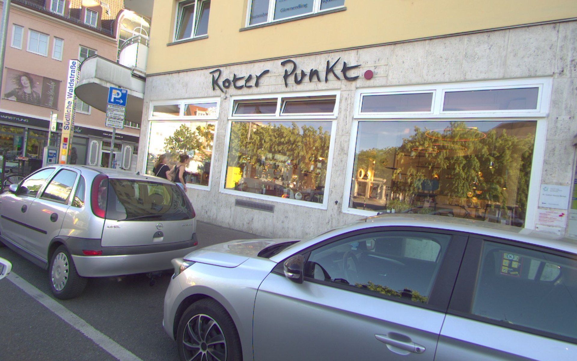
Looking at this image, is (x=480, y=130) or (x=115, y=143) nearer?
(x=480, y=130)

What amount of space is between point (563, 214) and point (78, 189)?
6765 mm

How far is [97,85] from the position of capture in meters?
9.10

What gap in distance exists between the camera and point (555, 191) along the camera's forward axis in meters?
4.67

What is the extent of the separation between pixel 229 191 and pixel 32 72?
2302 centimetres

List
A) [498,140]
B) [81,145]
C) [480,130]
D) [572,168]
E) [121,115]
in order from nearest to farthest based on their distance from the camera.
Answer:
[572,168], [480,130], [121,115], [498,140], [81,145]

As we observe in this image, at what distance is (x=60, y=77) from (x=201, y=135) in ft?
51.1

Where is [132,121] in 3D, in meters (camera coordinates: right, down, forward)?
(-8.43, -3.47, 15.90)

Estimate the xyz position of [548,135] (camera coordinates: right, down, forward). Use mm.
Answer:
(4109, -808, 4703)

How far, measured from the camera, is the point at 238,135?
28.2 feet

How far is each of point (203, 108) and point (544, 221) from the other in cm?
1130

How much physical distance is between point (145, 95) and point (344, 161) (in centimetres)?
762

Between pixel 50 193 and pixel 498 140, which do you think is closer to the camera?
pixel 50 193

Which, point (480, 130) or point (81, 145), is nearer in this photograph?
point (480, 130)

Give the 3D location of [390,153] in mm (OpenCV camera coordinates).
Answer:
(3809, -1264, 11233)

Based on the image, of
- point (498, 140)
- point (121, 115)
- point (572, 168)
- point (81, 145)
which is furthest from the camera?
point (81, 145)

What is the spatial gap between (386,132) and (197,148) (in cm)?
933

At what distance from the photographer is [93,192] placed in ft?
10.6

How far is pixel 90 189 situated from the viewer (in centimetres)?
328

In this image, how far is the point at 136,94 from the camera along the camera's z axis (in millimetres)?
10083

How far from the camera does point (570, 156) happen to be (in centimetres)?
457

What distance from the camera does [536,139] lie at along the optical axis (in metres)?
5.88

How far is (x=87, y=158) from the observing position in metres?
23.9
